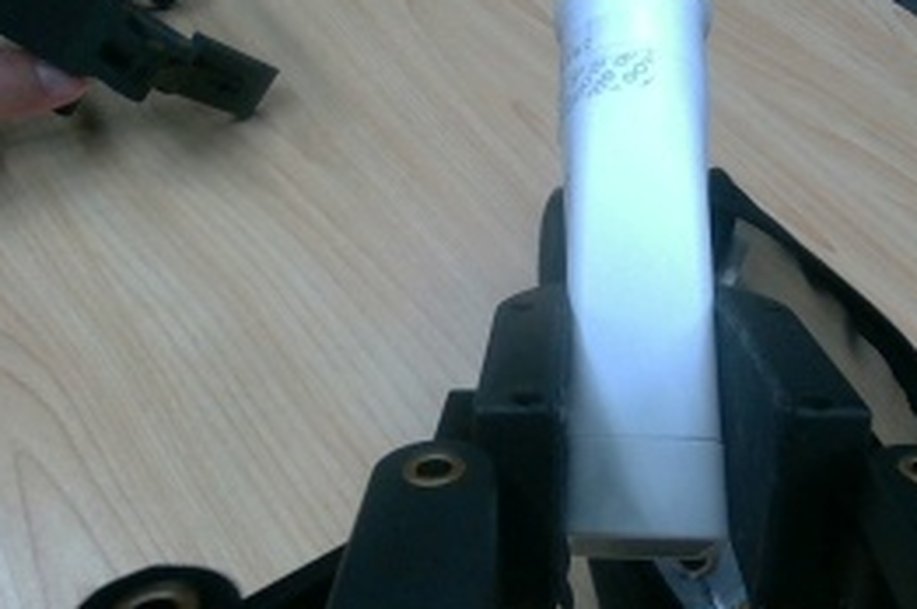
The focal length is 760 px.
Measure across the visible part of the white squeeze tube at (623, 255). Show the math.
Physical span ≈ 1.8 cm
Edges: (569, 257), (709, 254)
Span in the image = sqrt((709 - 569)^2 + (257 - 254)^2) = 140 px
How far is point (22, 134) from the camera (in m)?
0.295
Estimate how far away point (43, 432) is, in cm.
22.8
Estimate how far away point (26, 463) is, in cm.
22.2
